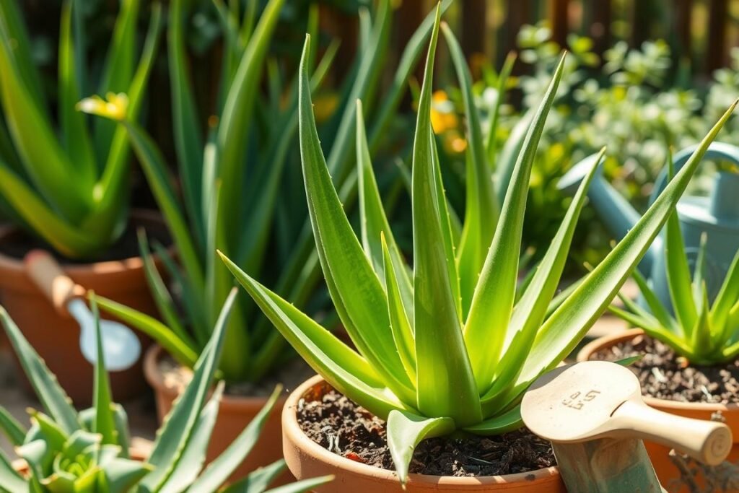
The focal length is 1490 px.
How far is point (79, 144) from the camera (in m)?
2.64
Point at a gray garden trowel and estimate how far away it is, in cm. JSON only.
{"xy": [79, 309], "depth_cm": 219.2}
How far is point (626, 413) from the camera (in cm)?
142.1
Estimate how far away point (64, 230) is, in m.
2.54
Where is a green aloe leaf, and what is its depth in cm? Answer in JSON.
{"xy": [435, 284], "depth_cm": 148.9}
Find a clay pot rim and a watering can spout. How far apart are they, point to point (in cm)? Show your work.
Clay pot rim: pixel (379, 472), depth ≈ 151.3 cm
Watering can spout: pixel (608, 206), depth ≈ 197.5 cm
Difference in the image plane ≈ 41.5 cm
Depth difference = 197.5 − 151.3 = 46.2 cm
Straight-line distance = √(difference in the image plane² + depth difference²) = √(41.5² + 46.2²) = 62.1 cm
